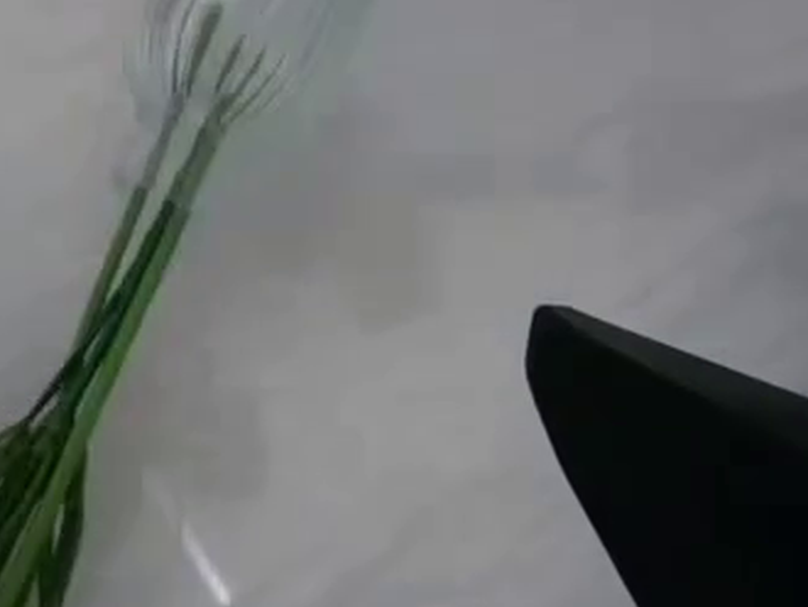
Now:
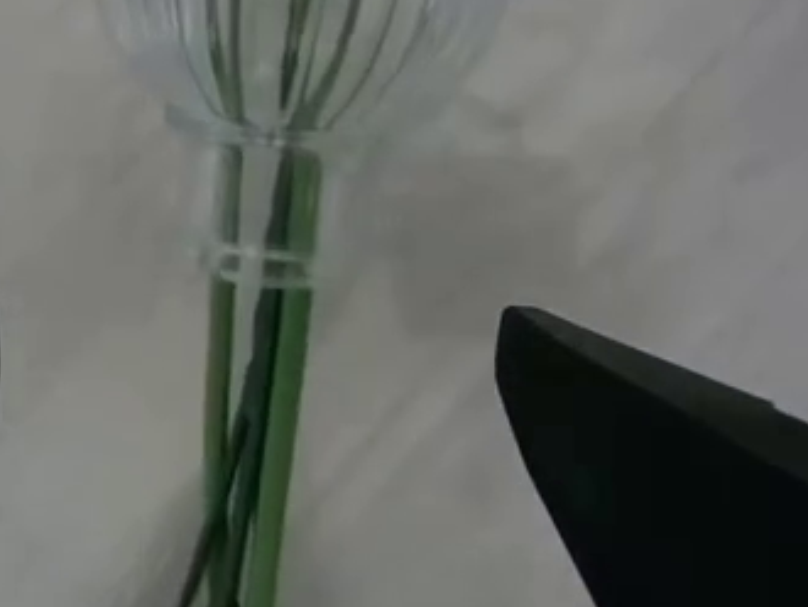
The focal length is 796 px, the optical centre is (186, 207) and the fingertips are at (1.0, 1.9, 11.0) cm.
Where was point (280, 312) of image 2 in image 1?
[164, 230]
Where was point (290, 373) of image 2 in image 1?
[155, 272]
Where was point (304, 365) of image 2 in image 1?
[165, 270]
